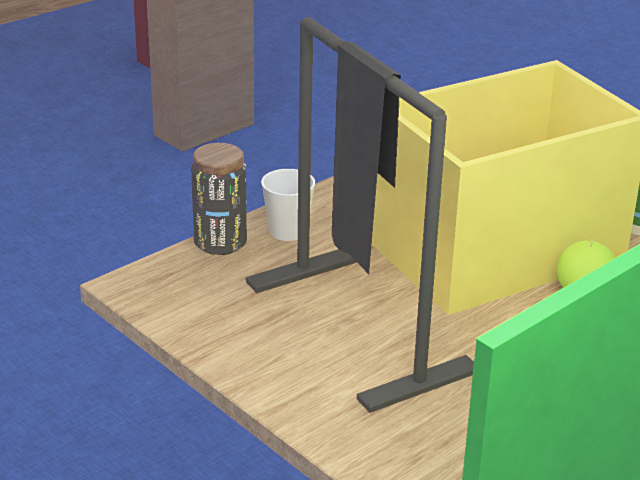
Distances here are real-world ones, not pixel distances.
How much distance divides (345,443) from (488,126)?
57.0cm

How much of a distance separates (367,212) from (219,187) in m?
0.29

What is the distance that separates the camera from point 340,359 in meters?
1.65

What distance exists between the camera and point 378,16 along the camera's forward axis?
481.1cm

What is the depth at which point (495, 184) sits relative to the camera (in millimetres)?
1661

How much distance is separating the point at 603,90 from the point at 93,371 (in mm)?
1592

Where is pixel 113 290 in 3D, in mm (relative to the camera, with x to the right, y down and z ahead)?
(-275, 67, 1767)

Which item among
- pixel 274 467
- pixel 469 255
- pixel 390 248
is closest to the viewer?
pixel 469 255

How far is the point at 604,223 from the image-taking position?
5.906 feet

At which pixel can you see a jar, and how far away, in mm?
(219, 198), 1790 mm

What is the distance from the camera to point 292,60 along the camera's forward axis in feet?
14.68

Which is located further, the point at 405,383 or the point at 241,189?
the point at 241,189

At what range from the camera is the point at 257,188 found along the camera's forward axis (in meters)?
3.74

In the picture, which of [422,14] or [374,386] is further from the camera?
[422,14]

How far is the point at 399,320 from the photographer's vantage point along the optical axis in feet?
5.65

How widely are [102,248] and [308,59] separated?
1922 millimetres

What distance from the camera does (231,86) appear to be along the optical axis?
3.93 meters

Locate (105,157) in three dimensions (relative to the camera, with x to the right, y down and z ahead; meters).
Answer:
(-0.626, -0.241, 3.875)
